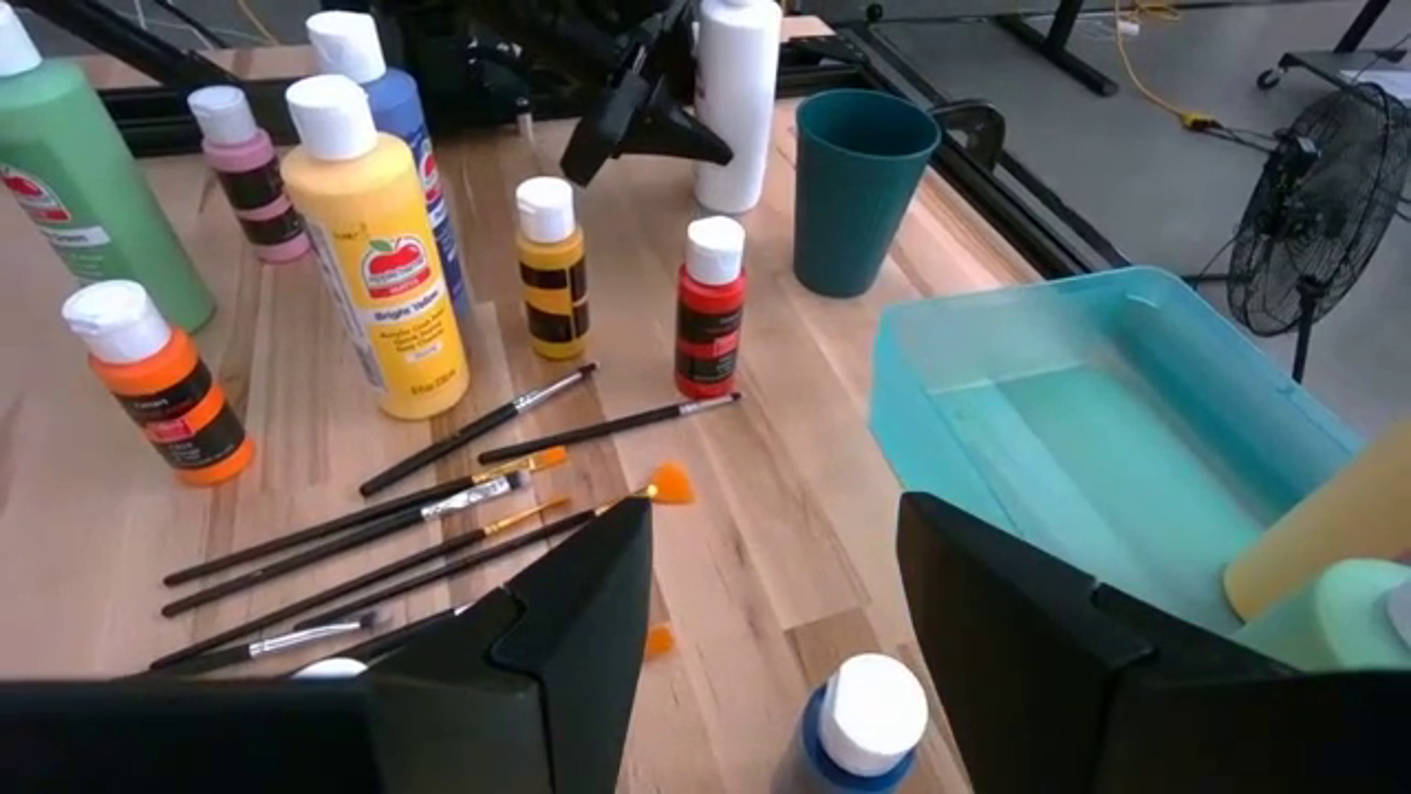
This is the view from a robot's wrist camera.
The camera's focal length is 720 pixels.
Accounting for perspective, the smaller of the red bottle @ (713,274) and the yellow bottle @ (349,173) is the red bottle.
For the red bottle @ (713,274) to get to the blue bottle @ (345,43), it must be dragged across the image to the left.
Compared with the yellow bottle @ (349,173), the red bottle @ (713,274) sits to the right in the photo.
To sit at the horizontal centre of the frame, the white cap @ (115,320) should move right.
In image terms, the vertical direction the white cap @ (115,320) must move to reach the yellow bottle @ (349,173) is up.
